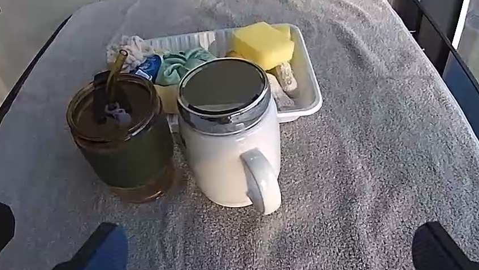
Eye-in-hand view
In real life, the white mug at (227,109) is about 13.5 cm long.
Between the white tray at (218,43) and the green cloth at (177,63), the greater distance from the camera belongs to the white tray.
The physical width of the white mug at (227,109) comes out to 7.9 cm.
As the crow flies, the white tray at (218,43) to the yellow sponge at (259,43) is 11.5 cm.
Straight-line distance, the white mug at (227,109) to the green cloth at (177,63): 20.3 cm.
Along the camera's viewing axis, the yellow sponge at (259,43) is 41.3 cm out.
